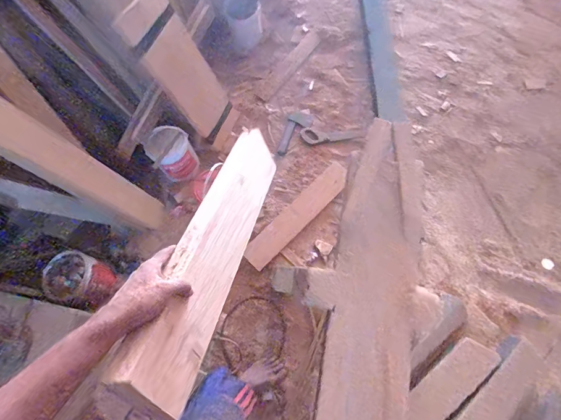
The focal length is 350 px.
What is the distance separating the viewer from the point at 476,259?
1.373 metres

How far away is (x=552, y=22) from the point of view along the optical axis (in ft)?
5.363

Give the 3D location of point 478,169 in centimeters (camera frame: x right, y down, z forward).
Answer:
(89.9, -18.4, 157.9)

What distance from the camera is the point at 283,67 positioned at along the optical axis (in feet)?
5.863

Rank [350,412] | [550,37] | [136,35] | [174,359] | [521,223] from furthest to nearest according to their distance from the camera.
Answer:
[550,37], [521,223], [136,35], [350,412], [174,359]

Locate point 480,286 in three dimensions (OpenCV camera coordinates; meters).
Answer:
(0.759, 0.292, 1.322)

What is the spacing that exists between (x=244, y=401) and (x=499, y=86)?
1.763 metres

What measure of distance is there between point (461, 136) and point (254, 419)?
1462 millimetres

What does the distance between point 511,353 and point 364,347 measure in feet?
2.658

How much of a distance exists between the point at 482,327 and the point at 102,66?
5.049 feet

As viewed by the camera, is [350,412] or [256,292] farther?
[256,292]

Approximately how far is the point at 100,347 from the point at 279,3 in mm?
1876

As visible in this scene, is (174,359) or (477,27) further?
(477,27)

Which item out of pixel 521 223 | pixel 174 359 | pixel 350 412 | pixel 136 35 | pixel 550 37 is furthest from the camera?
pixel 550 37

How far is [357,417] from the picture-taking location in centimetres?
54.5

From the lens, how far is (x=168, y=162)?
150.0 cm

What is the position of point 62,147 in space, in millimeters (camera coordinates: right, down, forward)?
(-701, -201, 1117)

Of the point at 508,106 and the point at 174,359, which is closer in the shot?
the point at 174,359

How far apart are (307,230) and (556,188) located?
1042 millimetres

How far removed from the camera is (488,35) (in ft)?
5.704

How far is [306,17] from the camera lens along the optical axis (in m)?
1.835

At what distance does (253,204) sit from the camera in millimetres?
719

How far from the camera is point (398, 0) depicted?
1.850 m
